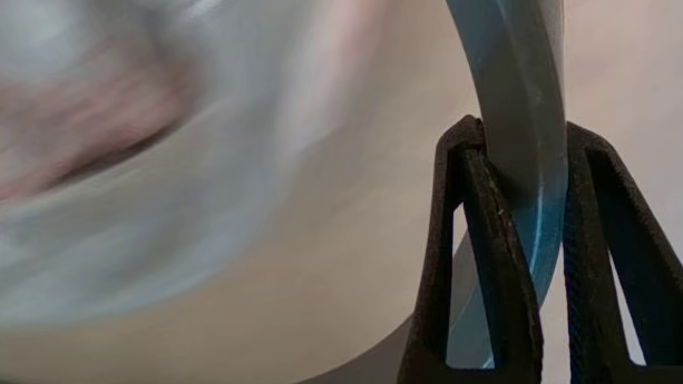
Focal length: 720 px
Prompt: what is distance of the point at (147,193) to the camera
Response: 42.3 cm

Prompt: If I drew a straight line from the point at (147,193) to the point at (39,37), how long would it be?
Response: 10.2 cm

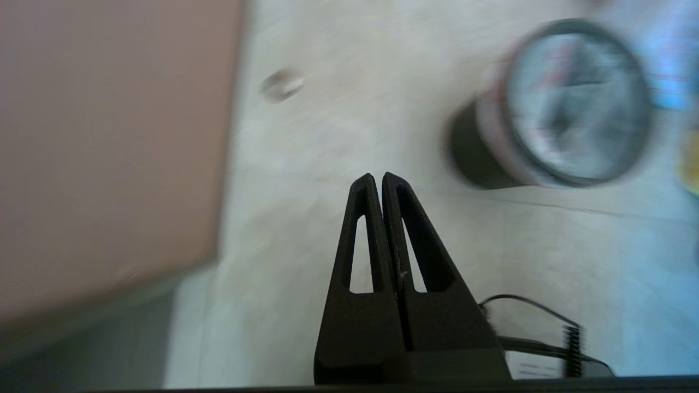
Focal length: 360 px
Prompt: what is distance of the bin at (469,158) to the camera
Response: 68.3 cm

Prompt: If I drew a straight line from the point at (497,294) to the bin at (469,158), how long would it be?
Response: 31.1 cm

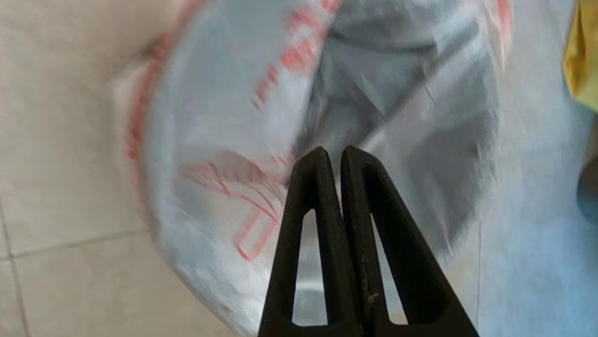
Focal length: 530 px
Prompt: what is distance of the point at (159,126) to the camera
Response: 27.1 cm

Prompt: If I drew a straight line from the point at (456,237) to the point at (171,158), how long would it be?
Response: 21.3 cm

